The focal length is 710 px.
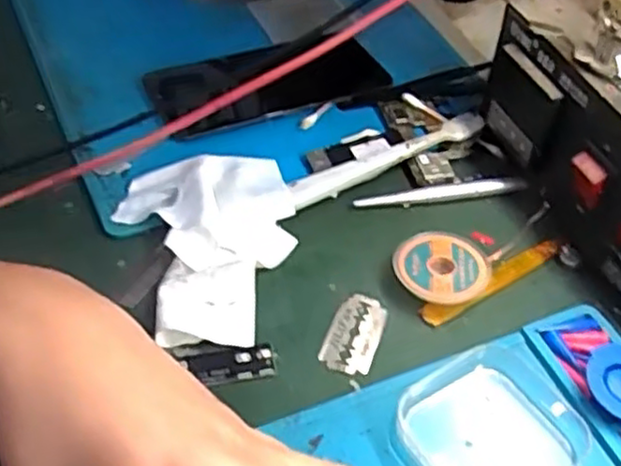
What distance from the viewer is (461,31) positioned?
46.4 centimetres

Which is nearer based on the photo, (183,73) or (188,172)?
(188,172)

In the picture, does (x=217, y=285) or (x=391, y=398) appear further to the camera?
(x=217, y=285)

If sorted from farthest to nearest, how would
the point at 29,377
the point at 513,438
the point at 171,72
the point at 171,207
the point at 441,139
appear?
the point at 171,72
the point at 441,139
the point at 171,207
the point at 513,438
the point at 29,377

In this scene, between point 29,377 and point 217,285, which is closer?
point 29,377

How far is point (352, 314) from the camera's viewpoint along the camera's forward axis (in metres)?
0.324

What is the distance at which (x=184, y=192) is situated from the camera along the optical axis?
0.360 meters

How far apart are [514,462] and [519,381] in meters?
0.038

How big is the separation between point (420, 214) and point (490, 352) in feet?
0.301

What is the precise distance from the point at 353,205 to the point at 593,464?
172 mm

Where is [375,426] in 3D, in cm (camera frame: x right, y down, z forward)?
(2.6, 7.8, 28.2)

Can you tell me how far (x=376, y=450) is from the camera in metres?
0.278

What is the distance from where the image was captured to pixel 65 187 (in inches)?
13.76

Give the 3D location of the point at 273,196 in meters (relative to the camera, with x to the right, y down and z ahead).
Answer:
(-0.018, -0.018, 0.362)

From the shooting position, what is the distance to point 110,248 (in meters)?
0.350

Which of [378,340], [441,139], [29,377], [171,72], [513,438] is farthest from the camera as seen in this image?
[171,72]

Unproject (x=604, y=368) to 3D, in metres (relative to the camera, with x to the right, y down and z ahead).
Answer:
(0.124, 0.057, 0.288)

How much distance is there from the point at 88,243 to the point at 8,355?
0.453ft

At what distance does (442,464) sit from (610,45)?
0.195 metres

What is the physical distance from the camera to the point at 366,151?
15.28 inches

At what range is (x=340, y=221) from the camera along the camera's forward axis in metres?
0.365

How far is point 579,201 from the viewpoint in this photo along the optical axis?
33.4 cm

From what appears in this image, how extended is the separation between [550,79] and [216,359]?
0.665ft
